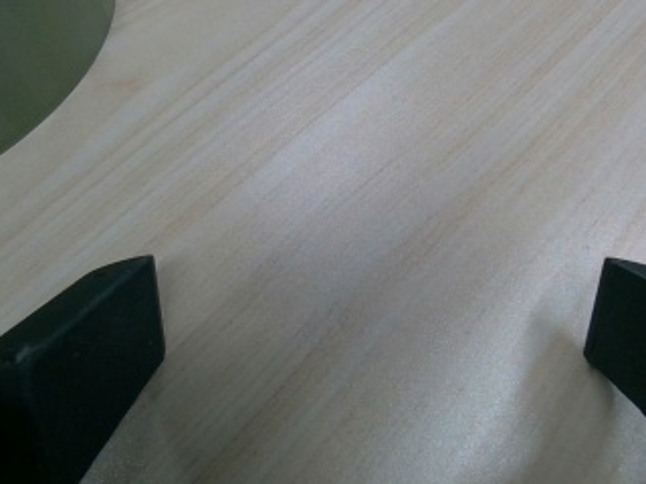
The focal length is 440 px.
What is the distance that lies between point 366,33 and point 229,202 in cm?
7.6

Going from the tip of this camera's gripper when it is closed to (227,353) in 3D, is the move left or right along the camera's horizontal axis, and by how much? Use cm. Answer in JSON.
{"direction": "left", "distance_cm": 3.5}

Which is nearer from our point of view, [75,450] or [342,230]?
[75,450]

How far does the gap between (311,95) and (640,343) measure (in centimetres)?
10.3

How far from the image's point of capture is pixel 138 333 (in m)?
0.077

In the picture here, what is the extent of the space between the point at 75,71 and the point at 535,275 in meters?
0.142

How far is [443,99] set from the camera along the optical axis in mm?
130

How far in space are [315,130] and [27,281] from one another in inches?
3.27

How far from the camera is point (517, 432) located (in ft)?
0.293

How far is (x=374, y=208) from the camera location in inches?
4.47

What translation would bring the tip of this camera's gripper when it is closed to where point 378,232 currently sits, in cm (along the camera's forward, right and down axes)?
(-0.2, 0.1, -0.9)

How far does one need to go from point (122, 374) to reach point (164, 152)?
7.0 centimetres

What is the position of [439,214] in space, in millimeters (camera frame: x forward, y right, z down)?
(113, 30, -7)

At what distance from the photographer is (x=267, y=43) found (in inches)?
5.59

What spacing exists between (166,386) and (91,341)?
34 millimetres

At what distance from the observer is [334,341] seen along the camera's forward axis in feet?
0.323

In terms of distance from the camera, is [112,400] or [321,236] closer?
[112,400]

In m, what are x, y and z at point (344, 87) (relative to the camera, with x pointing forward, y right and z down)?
(0.133, 0.007, -0.047)

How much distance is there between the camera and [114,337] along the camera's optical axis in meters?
0.071

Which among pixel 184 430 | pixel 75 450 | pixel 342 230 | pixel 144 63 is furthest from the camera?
pixel 144 63

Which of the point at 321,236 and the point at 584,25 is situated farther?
the point at 584,25

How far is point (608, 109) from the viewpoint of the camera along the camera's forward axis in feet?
0.417

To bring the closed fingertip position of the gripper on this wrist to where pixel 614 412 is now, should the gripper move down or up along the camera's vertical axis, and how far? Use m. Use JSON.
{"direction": "down", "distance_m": 0.030}

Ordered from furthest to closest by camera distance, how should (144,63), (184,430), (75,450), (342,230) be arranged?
1. (144,63)
2. (342,230)
3. (184,430)
4. (75,450)

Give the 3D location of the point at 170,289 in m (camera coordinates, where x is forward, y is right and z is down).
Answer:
(0.105, -0.036, 0.011)

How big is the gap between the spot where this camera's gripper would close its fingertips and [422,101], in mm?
54

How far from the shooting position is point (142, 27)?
0.480ft
